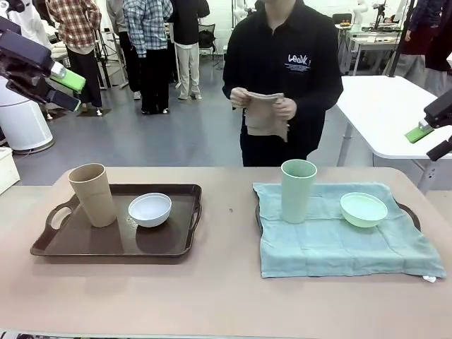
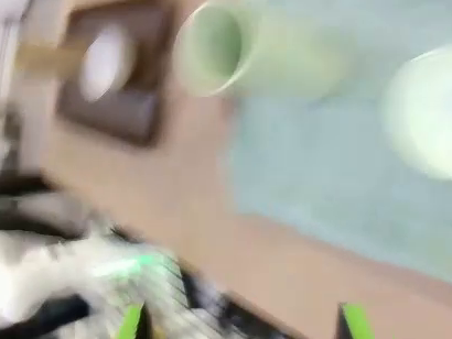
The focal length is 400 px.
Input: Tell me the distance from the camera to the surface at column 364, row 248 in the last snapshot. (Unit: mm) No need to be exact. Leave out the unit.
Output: 395
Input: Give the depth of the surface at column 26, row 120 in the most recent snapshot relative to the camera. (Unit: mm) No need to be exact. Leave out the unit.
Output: 3726
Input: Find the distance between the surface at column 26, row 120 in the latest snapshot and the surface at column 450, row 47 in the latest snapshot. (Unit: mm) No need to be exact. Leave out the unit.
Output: 4078
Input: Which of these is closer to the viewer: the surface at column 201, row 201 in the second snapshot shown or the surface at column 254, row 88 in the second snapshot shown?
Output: surface at column 254, row 88 in the second snapshot shown
